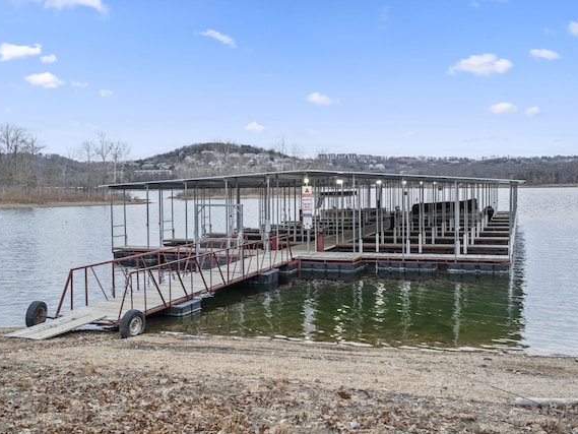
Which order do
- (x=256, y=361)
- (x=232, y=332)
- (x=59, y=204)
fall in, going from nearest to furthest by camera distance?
1. (x=256, y=361)
2. (x=232, y=332)
3. (x=59, y=204)

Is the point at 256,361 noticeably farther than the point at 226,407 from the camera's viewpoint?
Yes

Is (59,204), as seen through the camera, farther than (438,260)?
Yes

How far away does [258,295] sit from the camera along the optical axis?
16160 mm

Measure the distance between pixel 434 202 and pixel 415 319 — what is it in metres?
16.7

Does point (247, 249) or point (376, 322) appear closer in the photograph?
point (376, 322)

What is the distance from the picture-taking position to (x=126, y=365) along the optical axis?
794 centimetres

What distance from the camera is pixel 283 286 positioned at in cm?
1758

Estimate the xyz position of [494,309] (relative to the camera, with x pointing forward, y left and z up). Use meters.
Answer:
(14.02, -5.19, -2.34)

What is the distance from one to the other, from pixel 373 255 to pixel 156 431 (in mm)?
15537

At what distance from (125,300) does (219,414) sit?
7.51 m

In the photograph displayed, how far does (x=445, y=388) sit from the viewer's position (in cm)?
718

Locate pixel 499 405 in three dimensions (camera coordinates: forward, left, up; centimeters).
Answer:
(647, -245, -219)

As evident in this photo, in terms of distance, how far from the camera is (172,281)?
16.1 meters

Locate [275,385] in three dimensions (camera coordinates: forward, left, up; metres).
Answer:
(6.95, 0.17, -2.13)

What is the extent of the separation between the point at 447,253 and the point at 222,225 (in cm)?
2860

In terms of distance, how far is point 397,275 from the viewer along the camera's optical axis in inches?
752

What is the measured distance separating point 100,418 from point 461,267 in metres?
15.7

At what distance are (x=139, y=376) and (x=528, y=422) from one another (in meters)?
4.73

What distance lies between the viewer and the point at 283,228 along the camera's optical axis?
28.5 meters

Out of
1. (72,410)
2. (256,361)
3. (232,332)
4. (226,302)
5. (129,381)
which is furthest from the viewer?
(226,302)

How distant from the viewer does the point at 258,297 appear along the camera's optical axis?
15871 mm

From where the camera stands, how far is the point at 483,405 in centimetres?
645
